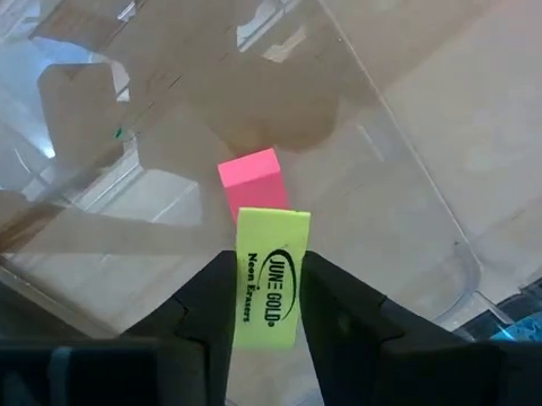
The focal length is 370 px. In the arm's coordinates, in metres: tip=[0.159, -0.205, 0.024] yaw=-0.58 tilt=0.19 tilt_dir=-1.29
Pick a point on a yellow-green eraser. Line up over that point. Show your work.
Yellow-green eraser: at (273, 230)
Spot straight below the gripper: (273, 270)
Error right in the picture ≈ -0.002 m
Error up in the picture ≈ 0.017 m
Picture right, in the arm's axes = (cos(yaw), sin(yaw)) = (cos(-0.58), sin(-0.58)) = (0.836, -0.548)
Picture up, in the arm's axes = (-sin(yaw), cos(yaw)) = (0.548, 0.836)
Move = error right * picture right + error up * picture up = -0.002 * (0.836, -0.548) + 0.017 * (0.548, 0.836) = (0.008, 0.015) m
Goal = tip + move = (0.159, -0.205) + (0.008, 0.015) = (0.167, -0.190) m
Length of the move = sqrt(0.008^2 + 0.015^2) = 0.017 m
Already lined up (within 0.02 m)? 0.017 < 0.02, so yes
